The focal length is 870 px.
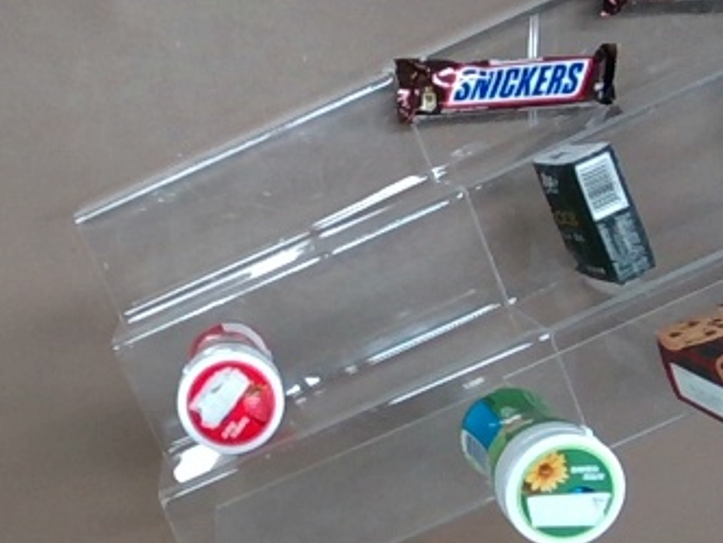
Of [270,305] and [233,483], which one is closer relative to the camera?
[233,483]

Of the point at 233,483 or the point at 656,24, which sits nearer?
the point at 233,483

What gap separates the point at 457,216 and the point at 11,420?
13.28 inches

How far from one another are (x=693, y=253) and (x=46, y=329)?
43.7cm

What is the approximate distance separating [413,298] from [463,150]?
0.345 ft

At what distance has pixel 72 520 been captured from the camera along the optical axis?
1.928 ft

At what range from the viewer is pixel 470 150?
585 millimetres

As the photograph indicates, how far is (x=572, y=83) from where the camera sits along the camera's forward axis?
54.1 centimetres

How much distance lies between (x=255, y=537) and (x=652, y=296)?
27.6 centimetres

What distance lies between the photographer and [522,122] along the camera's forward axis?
584 millimetres

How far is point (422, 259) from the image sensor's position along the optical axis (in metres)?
0.602

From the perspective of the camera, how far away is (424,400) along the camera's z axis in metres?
0.582

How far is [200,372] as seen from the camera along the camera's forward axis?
0.397m

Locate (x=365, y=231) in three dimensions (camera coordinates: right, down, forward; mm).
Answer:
(2, -27, 578)

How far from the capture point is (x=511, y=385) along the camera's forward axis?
483 mm

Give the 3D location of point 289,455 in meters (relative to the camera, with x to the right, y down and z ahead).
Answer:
(-0.047, 0.119, 0.558)

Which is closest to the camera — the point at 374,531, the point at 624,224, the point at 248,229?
the point at 624,224

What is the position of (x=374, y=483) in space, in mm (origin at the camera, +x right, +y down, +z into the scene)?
(7, 128, 528)

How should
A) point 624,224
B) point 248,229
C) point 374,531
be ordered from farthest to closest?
point 248,229
point 374,531
point 624,224

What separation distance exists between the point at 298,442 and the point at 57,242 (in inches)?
8.24

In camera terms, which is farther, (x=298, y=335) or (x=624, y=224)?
(x=298, y=335)

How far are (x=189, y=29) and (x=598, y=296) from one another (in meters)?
0.319

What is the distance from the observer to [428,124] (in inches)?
22.85
